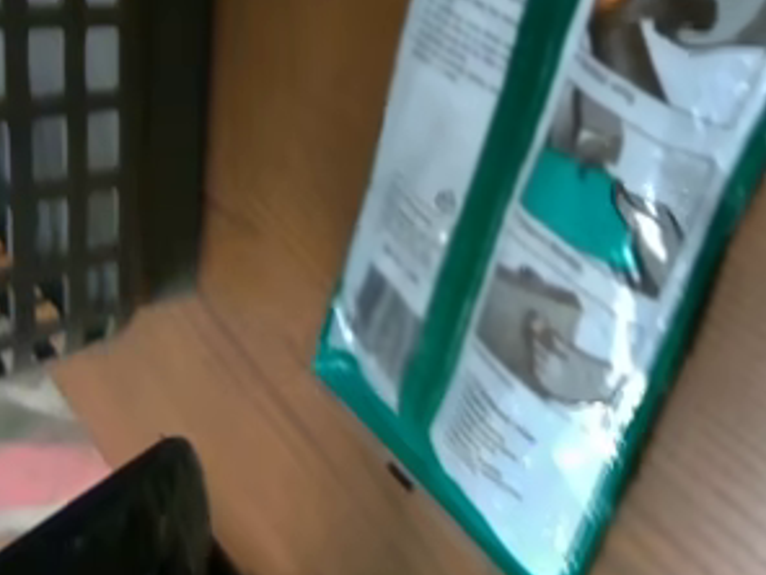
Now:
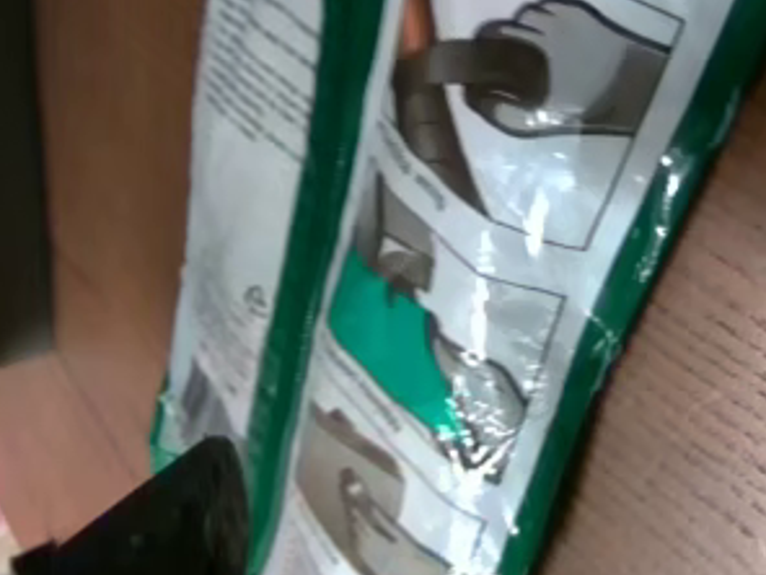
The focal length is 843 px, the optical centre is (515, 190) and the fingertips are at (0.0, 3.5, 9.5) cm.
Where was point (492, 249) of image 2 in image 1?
[670, 127]
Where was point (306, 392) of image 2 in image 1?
[492, 263]
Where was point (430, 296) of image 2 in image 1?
[618, 166]
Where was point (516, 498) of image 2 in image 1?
[667, 311]
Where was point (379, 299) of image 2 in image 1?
[572, 175]
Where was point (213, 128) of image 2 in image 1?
[416, 74]
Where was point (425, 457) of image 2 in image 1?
[602, 286]
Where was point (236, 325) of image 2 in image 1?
[425, 224]
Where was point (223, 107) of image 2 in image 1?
[428, 58]
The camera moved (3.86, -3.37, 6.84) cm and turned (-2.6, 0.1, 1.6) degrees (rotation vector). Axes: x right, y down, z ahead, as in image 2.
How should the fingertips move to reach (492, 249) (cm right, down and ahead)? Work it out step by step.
Match in image 1: (670, 127)
Lens distortion: small
With the camera's turn undone = (670, 127) rotated by (2.6, -0.1, -1.6) degrees = (667, 84)
Disparity in x = 667 - 492 = 175 px
Pixels from centre = 667 - 515 = 152 px
Depth = (focal length * move right - pixels from centre * move ahead) / disparity = (843 * 3.86 - 152 * 6.84) / 175 = (3253.98 - 1039.68) / 175 = 2214.3 / 175 = 12.7 cm
Right of the camera = (x - centre x) * depth / focal length = (492 - 515) * 12.7 / 843 = -0.3 cm
Down from the camera = (y - centre y) * depth / focal length = (249 - 190) * 12.7 / 843 = 0.9 cm
Offset = (right, down, depth) - fingertips = (-0.3, 0.9, 12.7) - (0.0, 3.5, 9.5) = (-0.3, -2.6, 3.2) cm
Between the fingers? no
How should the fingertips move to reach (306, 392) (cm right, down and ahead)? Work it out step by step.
Match in image 1: (492, 263)
Lens distortion: small
With the camera's turn undone = (492, 263) rotated by (2.6, -0.1, -1.6) degrees = (492, 225)
Disparity in x = 492 - 306 = 186 px
Pixels from centre = 492 - 515 = -23 px
Depth = (focal length * move right - pixels from centre * move ahead) / disparity = (843 * 3.86 - (-23) * 6.84) / 186 = (3253.98 - (-157.32)) / 186 = 3411.3 / 186 = 18.3 cm
Right of the camera = (x - centre x) * depth / focal length = (306 - 515) * 18.3 / 843 = -4.5 cm
Down from the camera = (y - centre y) * depth / focal length = (392 - 190) * 18.3 / 843 = 4.4 cm
Offset = (right, down, depth) - fingertips = (-4.5, 4.4, 18.3) - (0.0, 3.5, 9.5) = (-4.5, 0.9, 8.8) cm
Between the fingers? no
